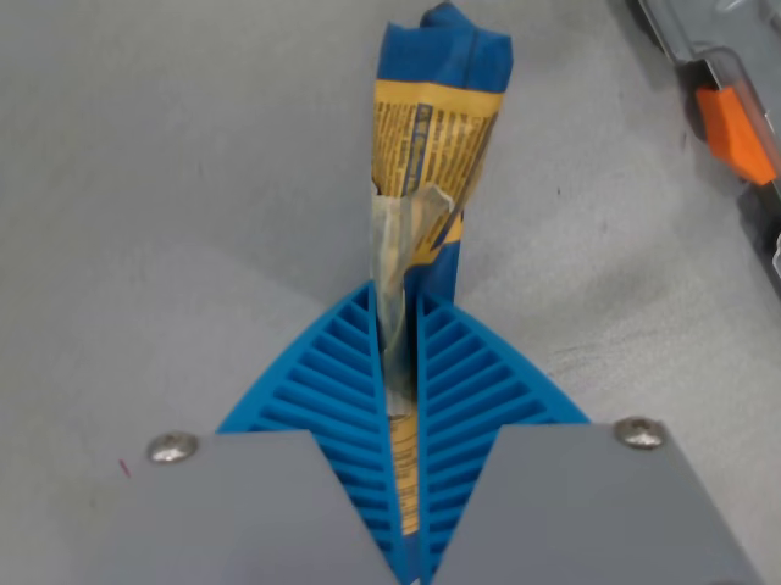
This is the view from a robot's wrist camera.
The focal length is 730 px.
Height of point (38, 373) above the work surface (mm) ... 0
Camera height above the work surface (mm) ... 195
